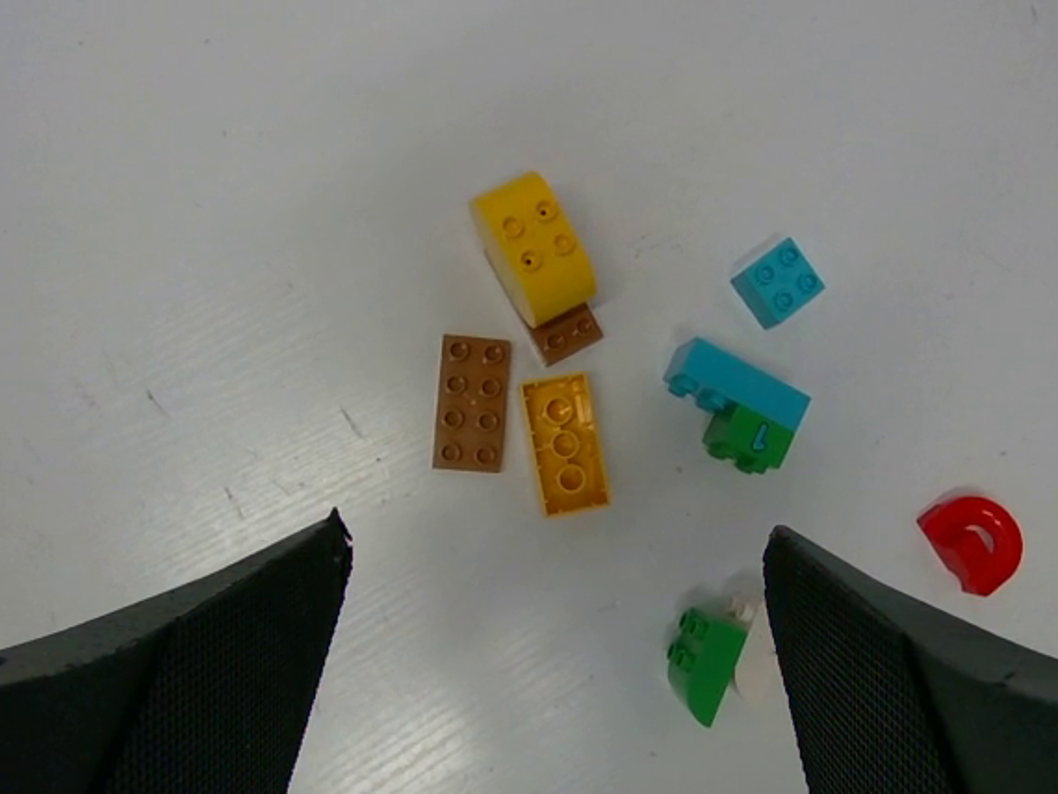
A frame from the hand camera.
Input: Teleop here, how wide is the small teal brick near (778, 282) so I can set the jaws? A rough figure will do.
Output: 36 millimetres
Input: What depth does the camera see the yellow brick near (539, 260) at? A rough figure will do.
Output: 307 millimetres
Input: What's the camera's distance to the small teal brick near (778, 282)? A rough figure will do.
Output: 357 millimetres
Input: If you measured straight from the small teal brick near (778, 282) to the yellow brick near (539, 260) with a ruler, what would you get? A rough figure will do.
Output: 126 millimetres
